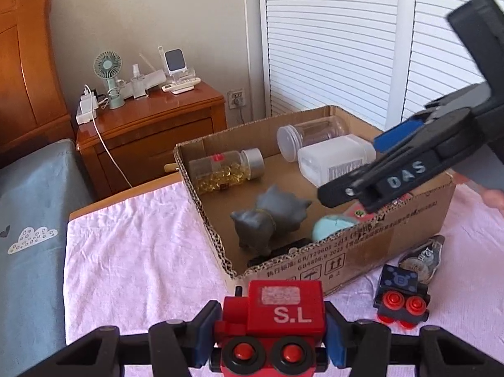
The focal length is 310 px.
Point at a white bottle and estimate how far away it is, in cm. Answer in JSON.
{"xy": [326, 161], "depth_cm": 35.8}
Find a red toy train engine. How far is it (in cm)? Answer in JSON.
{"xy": [268, 332], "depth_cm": 12.0}
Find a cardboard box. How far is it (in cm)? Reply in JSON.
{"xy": [351, 252], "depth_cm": 26.1}
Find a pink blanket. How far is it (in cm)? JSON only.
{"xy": [139, 266], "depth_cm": 32.8}
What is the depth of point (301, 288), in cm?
13.8
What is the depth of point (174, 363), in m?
0.074
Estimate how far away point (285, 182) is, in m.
0.406
